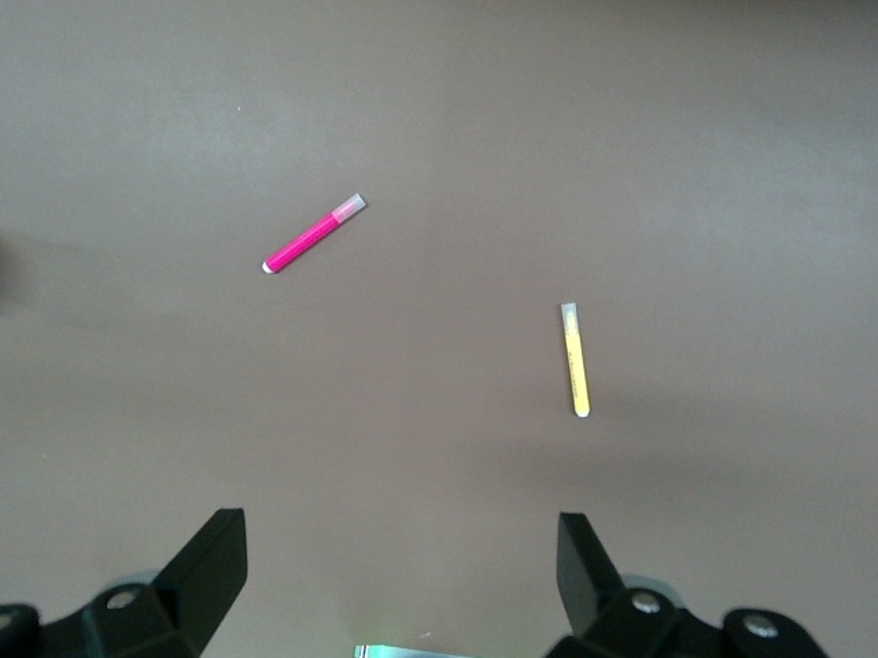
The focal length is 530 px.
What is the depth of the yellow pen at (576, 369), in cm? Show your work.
True size ≈ 13.4 cm
Endpoints: (568, 303), (583, 417)
Apparent size = sqrt((583 - 568)^2 + (417 - 303)^2) = 115 px
Depth = focal length * true size / apparent size = 530 * 13.4 / 115 = 61.8 cm
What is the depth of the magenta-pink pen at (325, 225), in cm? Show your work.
True size ≈ 13.4 cm
Endpoints: (264, 271), (362, 198)
Apparent size = sqrt((362 - 264)^2 + (271 - 198)^2) = 122 px
Depth = focal length * true size / apparent size = 530 * 13.4 / 122 = 58.2 cm
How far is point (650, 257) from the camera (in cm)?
58.9
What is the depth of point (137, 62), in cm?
55.6
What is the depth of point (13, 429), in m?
0.63
